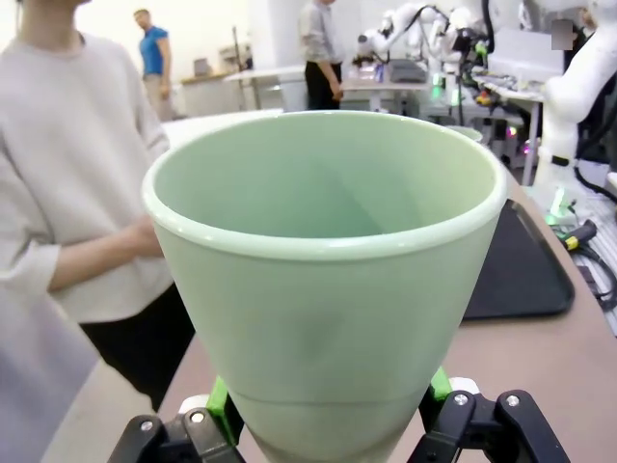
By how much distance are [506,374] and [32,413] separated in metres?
1.747

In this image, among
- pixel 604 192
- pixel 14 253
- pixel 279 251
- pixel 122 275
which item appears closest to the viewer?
pixel 279 251

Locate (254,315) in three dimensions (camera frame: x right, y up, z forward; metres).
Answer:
(-0.010, -0.014, 0.062)

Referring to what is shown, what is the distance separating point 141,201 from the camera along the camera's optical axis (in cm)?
56.6

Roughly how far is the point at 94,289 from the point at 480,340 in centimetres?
57.8

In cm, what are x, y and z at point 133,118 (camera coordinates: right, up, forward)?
(-32.8, 22.4, 58.0)

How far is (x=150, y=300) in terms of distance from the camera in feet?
1.953

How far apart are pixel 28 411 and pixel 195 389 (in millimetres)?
1419

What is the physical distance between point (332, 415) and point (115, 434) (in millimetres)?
1580

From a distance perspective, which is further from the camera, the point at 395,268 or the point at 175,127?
the point at 175,127

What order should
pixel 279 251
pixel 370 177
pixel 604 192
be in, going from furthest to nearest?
pixel 604 192, pixel 370 177, pixel 279 251

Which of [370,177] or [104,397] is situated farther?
[104,397]

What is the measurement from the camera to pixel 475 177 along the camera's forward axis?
8.3cm

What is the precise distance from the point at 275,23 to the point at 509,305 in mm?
3986

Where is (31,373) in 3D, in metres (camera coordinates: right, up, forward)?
(-1.203, -0.593, 1.100)

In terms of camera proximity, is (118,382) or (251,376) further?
(118,382)

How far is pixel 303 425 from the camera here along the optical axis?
0.283 ft

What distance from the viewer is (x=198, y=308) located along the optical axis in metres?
0.070

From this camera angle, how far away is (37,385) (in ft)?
3.675

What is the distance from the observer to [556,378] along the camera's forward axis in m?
0.321

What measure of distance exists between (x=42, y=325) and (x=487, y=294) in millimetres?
1644

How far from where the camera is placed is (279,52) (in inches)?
143.45

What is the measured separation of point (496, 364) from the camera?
0.360 meters
